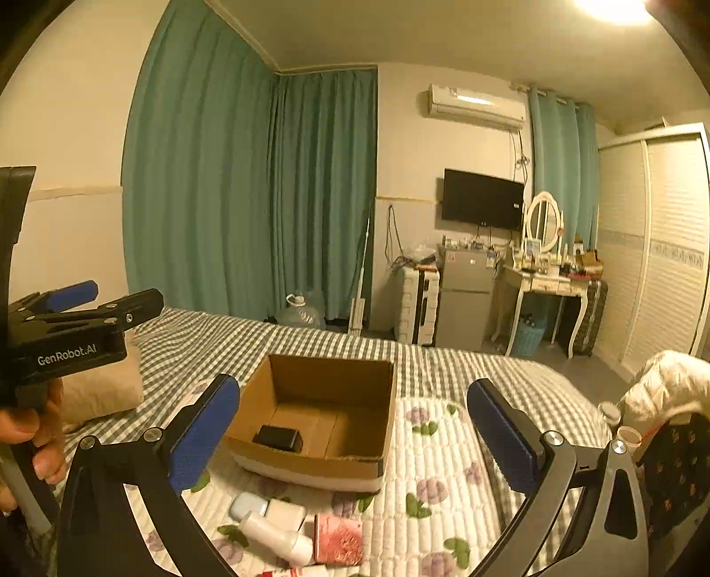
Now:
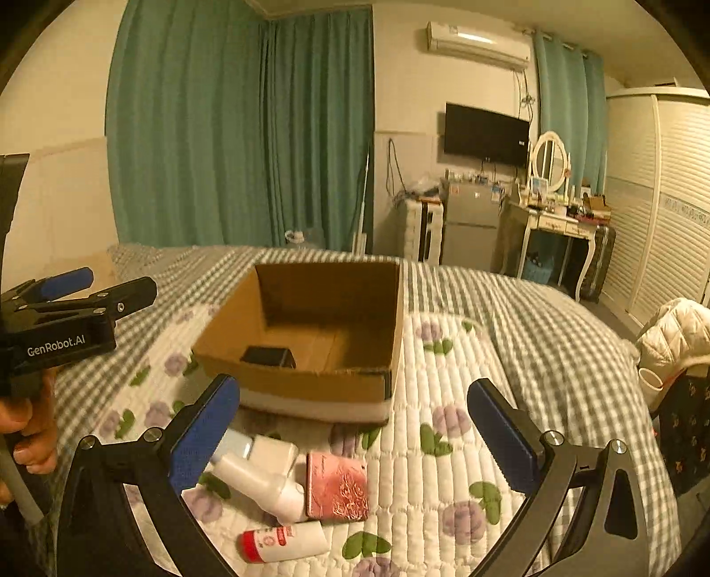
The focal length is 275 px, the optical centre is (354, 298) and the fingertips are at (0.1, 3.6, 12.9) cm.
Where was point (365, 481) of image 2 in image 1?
[360, 536]
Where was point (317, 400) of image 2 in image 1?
[321, 476]
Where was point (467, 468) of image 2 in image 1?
[443, 527]
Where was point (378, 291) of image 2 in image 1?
[374, 385]
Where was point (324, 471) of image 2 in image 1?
[328, 528]
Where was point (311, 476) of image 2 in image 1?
[318, 532]
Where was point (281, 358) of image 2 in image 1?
[291, 440]
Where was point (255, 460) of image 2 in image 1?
[271, 518]
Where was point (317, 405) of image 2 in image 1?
[322, 478]
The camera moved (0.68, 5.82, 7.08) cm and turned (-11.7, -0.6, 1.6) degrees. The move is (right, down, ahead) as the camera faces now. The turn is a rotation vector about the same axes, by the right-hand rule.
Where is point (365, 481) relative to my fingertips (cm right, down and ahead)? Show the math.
In image 1: (360, 536)
Lens distortion: too large to triangulate
Depth by eye: about 23.1 cm
Right of the camera: about 1.1 cm
Down from the camera: about 18.4 cm
Offset = (right, down, depth) - fingertips = (1.1, 18.4, 23.1) - (0.1, 3.6, 12.9) = (1.0, 14.8, 10.2) cm
Would closing now pinch that exact spot? no
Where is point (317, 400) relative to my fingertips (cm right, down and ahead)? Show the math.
In image 1: (321, 476)
Lens distortion: too large to triangulate
Depth by eye: about 25.5 cm
Right of the camera: about -3.7 cm
Down from the camera: about 10.1 cm
Offset = (right, down, depth) - fingertips = (-3.7, 10.1, 25.5) - (0.1, 3.6, 12.9) = (-3.8, 6.5, 12.6) cm
Would closing now pinch that exact spot? no
